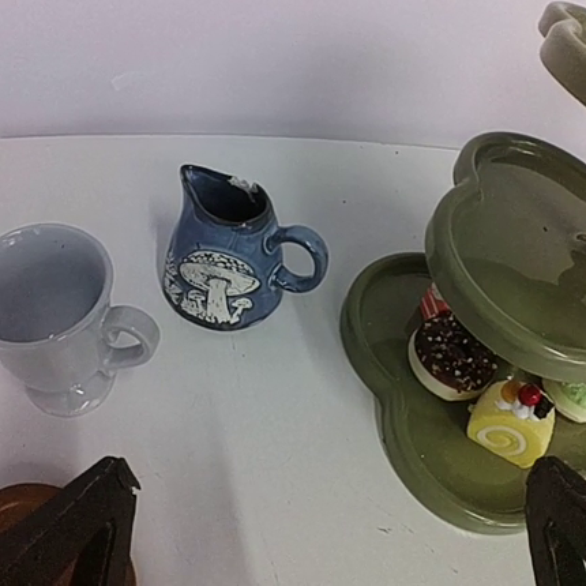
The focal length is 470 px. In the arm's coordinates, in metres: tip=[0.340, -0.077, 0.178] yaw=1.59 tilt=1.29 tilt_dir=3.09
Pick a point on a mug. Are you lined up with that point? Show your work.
Mug: pixel (36, 289)
Spot straight below the gripper: (257, 582)
Gap right in the image ≈ -0.156 m
Gap up in the image ≈ 0.127 m
Image right, in the arm's axes = (cos(yaw), sin(yaw)) = (cos(1.59), sin(1.59)) = (-0.019, 1.000)
Image up, in the arm's axes = (-sin(yaw), cos(yaw)) = (-1.000, -0.019)
Move = gap right × image right + gap up × image up = -0.156 × (-0.019, 1.000) + 0.127 × (-1.000, -0.019) = (-0.124, -0.158) m
Goal = tip + move = (0.340, -0.077) + (-0.124, -0.158) = (0.216, -0.235) m
Distance to move = √((-0.124)² + (-0.158)²) = 0.201 m
Lined up (within 0.02 m)? 0.201 ≥ 0.02, so no
